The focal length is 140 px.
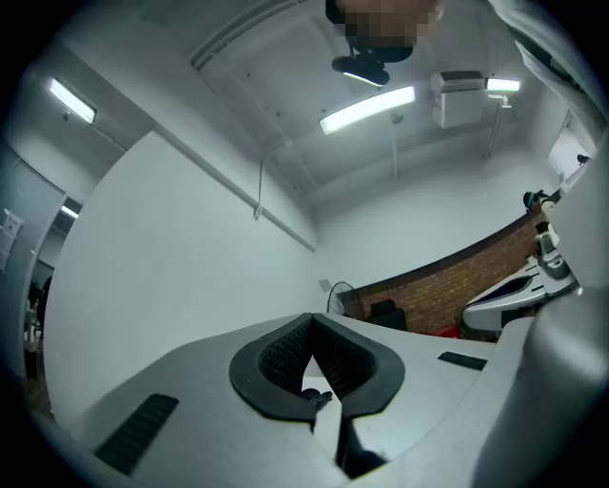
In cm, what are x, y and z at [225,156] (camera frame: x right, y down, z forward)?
(-69.7, -74.5, 103.5)

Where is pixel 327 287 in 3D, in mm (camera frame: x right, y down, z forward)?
(302, 638, 2004)

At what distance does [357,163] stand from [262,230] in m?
1.98

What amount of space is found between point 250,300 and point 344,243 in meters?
1.71

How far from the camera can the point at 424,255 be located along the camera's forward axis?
1636 millimetres

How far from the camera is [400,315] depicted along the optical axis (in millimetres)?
1470

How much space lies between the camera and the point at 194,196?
74.0 centimetres

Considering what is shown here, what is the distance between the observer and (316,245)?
2.30 m

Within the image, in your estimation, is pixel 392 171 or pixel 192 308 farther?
pixel 392 171

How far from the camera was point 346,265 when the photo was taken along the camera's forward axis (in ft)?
6.84

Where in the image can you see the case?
(317, 396)

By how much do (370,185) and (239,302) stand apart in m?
2.67

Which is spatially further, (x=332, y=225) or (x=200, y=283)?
(x=332, y=225)

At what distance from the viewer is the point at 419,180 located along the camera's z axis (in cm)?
200.5

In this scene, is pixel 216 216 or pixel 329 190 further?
pixel 329 190

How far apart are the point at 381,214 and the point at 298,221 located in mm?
1321

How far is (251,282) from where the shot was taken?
958mm

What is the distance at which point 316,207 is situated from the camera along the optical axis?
2.76 m
